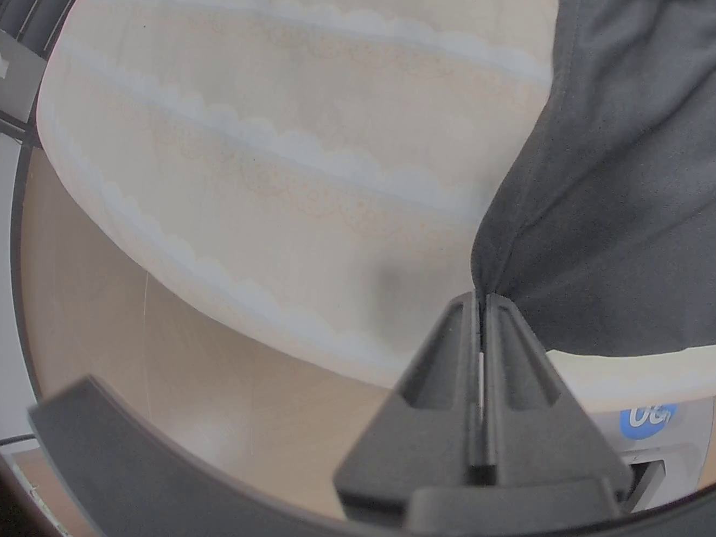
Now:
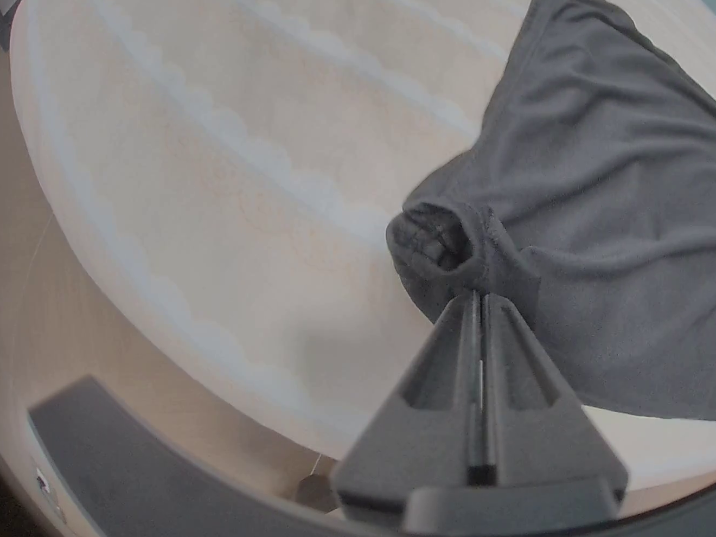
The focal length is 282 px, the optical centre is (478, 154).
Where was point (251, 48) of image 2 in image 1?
[290, 57]
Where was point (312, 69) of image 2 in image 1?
[362, 57]
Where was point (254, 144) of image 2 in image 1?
[335, 156]
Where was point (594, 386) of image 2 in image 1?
[699, 307]
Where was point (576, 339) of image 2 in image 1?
[682, 268]
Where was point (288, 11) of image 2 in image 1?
[310, 2]
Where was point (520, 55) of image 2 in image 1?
out of view
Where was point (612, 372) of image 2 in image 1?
[714, 292]
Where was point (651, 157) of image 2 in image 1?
out of view
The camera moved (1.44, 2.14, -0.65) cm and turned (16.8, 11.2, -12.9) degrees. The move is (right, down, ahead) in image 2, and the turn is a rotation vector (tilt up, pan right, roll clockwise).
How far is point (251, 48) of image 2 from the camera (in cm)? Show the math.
In image 1: (290, 57)
Lens distortion: too large to triangulate
Depth ≈ 13.1 cm
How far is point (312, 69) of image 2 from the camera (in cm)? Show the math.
In image 1: (362, 57)
Lens distortion: too large to triangulate
Depth ≈ 14.0 cm
